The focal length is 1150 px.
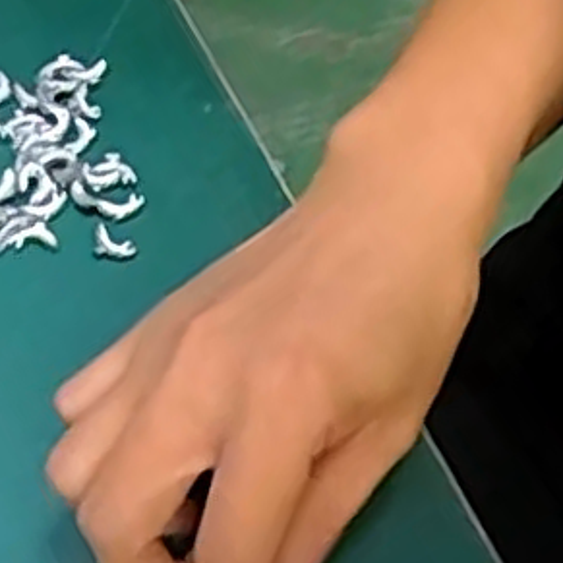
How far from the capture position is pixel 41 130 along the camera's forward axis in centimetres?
35.4

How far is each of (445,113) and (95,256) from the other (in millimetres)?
108

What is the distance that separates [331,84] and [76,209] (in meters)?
0.996

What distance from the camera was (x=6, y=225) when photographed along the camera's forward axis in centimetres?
33.4

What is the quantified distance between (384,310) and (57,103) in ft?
0.493

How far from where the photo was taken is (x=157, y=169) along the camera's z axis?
34.9 cm

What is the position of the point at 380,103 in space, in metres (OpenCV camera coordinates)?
(0.027, -0.048, 0.313)

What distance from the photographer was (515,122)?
0.312m

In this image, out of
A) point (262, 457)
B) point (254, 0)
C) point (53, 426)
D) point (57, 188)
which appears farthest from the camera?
point (254, 0)

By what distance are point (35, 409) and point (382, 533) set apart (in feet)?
0.321

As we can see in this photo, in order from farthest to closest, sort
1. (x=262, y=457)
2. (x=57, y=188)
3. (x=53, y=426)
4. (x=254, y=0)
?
(x=254, y=0)
(x=57, y=188)
(x=53, y=426)
(x=262, y=457)

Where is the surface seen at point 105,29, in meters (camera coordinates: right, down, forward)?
(-0.059, -0.084, 0.380)

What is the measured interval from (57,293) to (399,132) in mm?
108

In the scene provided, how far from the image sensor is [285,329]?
0.812 feet

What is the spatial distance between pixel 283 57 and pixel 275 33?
0.049m

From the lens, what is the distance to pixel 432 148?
29.4cm

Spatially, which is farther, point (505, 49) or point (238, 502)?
point (505, 49)

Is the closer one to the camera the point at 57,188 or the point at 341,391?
the point at 341,391

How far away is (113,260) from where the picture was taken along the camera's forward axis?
332mm

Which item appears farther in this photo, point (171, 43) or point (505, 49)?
point (171, 43)

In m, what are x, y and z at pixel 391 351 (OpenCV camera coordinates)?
(0.025, 0.016, 0.260)

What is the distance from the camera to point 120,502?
24.9 cm

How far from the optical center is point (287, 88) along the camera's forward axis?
130.4 cm
